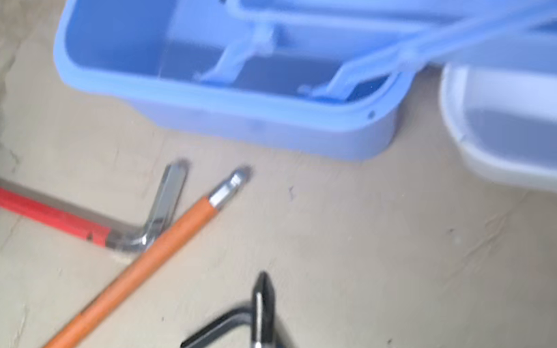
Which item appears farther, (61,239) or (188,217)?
(61,239)

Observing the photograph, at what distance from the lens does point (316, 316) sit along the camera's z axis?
0.215 m

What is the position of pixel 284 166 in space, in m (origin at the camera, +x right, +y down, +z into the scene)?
(0.002, -0.004, 0.238)

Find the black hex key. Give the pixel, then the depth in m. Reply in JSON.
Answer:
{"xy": [220, 327], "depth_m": 0.221}

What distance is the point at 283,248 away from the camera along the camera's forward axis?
0.227 metres

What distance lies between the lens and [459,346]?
197mm

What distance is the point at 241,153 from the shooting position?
24.6 cm

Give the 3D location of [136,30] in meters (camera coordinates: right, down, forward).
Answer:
(-0.076, -0.072, 0.244)

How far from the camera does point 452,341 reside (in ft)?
0.650

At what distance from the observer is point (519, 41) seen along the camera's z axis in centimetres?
12.4

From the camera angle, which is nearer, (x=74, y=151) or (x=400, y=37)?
(x=400, y=37)

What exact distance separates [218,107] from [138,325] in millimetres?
126

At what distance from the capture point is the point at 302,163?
23.6cm

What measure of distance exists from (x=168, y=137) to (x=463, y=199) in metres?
0.157

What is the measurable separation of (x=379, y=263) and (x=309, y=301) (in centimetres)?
3.6

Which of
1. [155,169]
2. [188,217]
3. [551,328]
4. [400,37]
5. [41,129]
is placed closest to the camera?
[400,37]

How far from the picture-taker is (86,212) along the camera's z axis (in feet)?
0.860

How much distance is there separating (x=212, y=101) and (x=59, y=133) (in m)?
0.157
